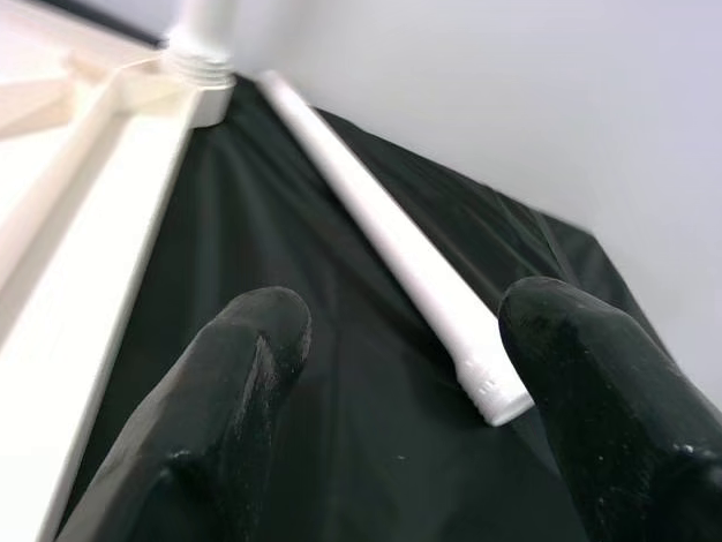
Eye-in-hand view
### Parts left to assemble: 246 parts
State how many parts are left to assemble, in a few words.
246 parts

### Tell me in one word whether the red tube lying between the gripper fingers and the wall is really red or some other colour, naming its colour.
White

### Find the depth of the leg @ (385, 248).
Somewhere near 12.6 inches.

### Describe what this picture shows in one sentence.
Two dark gripper fingers reach toward a white tube lying on a black sheet, with a white ribbed plastic structure at the left.

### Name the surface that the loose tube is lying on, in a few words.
A black plastic-like sheet

